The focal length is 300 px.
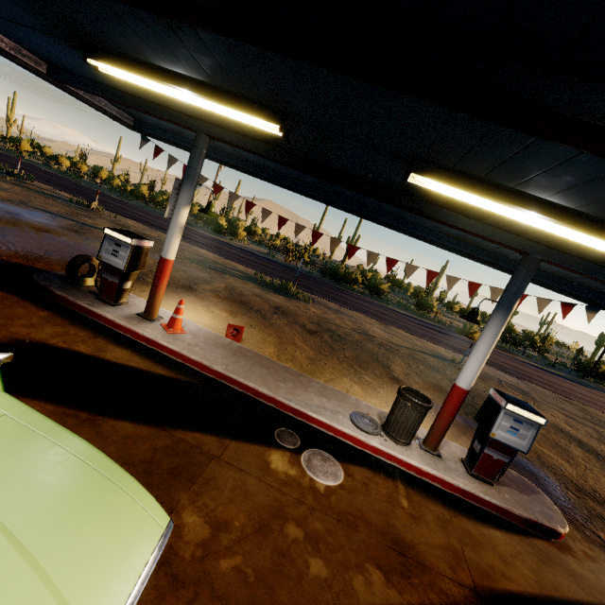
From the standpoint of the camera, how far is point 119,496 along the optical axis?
80.7 inches

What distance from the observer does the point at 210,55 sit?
119 inches

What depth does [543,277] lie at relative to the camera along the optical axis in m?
7.05

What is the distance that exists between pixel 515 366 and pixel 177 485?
2092 cm

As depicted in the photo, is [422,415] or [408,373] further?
[408,373]

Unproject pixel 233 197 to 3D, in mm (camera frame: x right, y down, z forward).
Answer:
(-1850, -2845, 8164)

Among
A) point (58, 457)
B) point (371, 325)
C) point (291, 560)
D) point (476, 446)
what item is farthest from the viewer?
point (371, 325)

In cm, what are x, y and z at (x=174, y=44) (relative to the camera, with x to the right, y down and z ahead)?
(-132, -265, 312)

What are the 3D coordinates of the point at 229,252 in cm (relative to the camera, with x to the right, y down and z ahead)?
(-486, -329, 2006)

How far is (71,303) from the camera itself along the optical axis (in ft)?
19.8

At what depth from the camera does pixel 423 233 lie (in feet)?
24.3

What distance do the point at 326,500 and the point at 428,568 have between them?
1.34 meters

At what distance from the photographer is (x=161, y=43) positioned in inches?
126

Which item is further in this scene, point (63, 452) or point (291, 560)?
point (291, 560)

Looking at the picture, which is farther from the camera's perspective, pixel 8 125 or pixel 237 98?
pixel 8 125

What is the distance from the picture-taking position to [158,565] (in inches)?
101

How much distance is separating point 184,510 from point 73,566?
5.35 ft

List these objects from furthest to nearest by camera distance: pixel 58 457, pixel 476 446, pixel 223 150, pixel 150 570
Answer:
pixel 223 150, pixel 476 446, pixel 58 457, pixel 150 570

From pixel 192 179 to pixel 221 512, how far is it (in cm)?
551

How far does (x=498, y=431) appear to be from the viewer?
5.16m

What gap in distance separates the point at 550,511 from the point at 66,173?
43.1 m

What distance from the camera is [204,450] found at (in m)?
3.93

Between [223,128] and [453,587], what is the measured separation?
7516 mm
